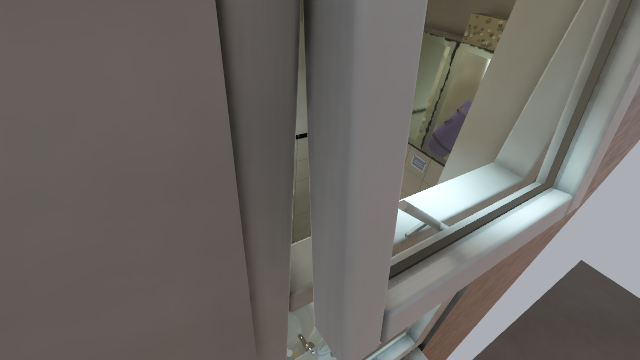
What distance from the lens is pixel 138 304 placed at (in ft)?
0.597

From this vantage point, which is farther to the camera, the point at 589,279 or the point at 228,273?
the point at 589,279

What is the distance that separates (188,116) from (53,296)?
0.393 feet

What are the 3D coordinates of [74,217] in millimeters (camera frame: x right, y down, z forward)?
(-113, 17, 131)

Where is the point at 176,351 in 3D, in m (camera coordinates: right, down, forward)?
(-0.118, 0.141, 0.233)

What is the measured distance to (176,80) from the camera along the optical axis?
0.398ft

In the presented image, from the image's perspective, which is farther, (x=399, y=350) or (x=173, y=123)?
(x=399, y=350)

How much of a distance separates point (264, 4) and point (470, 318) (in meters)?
1.590

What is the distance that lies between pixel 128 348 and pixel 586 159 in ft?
1.868

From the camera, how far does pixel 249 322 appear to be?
0.269 m

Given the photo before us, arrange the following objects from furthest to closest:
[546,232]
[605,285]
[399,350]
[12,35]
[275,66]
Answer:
[605,285] > [546,232] > [399,350] > [275,66] > [12,35]

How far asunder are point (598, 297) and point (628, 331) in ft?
0.991

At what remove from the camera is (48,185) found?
11.8cm

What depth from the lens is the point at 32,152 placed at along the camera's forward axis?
0.109 m

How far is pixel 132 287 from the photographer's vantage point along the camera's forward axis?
17.2 centimetres

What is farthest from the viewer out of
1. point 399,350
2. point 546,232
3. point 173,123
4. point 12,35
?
point 546,232

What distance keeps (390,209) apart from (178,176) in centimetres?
12.8

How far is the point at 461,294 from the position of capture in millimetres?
835

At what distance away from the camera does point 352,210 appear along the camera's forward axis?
17.0 cm

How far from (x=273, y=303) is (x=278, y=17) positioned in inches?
10.59

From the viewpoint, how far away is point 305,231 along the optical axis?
211.7 centimetres

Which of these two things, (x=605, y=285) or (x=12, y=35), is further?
(x=605, y=285)

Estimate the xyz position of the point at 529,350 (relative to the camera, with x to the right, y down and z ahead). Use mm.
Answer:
(1604, 1306, 2173)
